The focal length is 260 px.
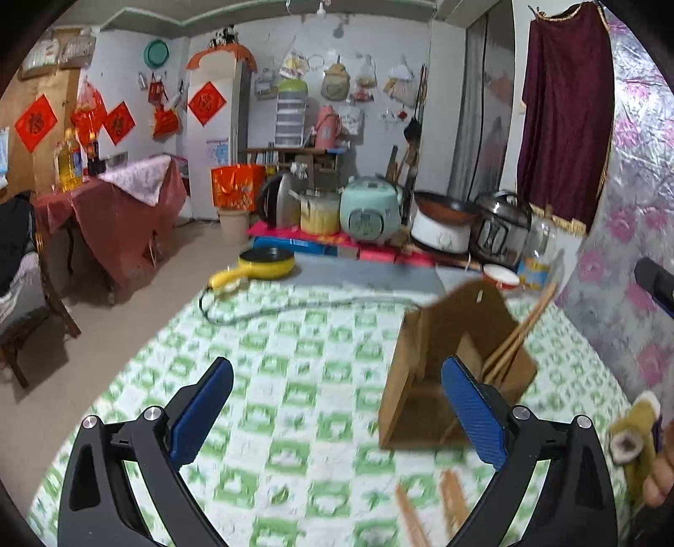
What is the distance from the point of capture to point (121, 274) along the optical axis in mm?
1140

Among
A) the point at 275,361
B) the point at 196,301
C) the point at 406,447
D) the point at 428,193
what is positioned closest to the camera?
the point at 406,447

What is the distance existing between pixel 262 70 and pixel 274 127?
63.1 cm

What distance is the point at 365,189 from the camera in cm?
83.9

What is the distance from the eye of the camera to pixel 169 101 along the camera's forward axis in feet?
5.698

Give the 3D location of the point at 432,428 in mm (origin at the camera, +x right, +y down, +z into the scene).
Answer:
(99, 148, 230)

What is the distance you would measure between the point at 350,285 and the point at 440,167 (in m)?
1.864

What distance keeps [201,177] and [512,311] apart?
2568 millimetres

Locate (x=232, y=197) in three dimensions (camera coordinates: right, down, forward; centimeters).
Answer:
(-80.3, -68.0, 177.0)

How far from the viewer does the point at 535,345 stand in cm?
43.5

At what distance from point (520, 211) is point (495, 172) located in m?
1.452

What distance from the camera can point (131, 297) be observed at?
122.7 centimetres

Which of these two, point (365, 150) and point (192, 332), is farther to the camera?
point (365, 150)

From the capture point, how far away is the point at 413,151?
1.997 metres

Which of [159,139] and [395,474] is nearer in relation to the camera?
[395,474]

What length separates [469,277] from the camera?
75.4 centimetres

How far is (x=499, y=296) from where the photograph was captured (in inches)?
8.94
